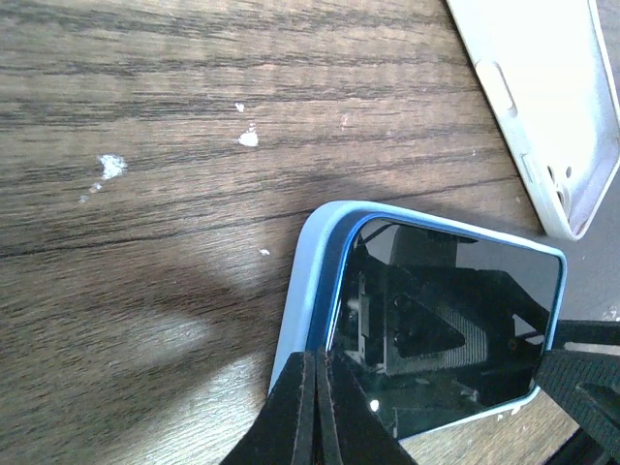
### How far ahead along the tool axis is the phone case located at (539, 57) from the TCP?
11.1 cm

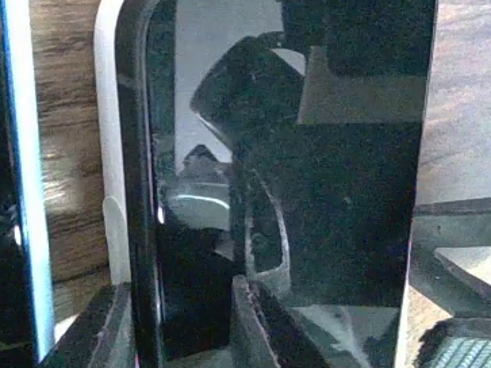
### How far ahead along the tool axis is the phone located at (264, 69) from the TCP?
1.1 cm

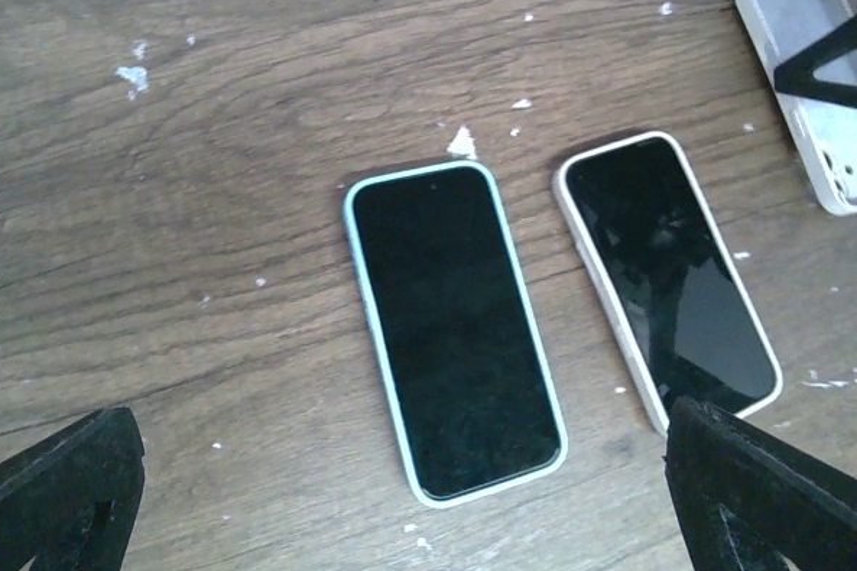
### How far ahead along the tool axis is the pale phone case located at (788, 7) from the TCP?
30.5 cm

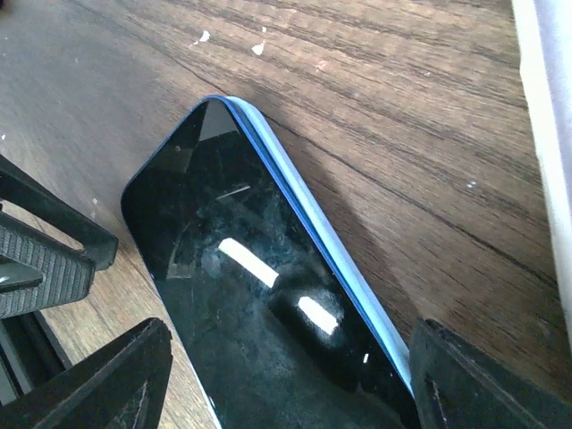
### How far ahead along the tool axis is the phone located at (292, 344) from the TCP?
1.0 cm

